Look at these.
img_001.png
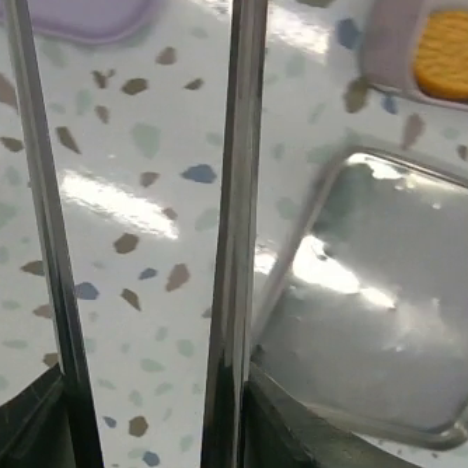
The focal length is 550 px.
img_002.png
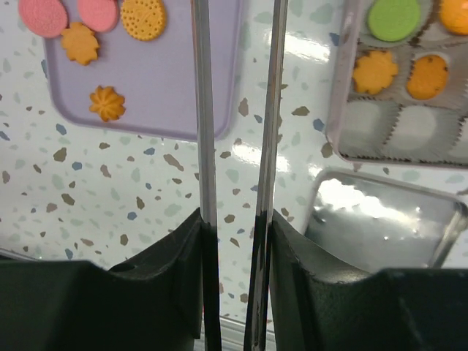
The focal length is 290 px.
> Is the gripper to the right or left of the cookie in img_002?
right
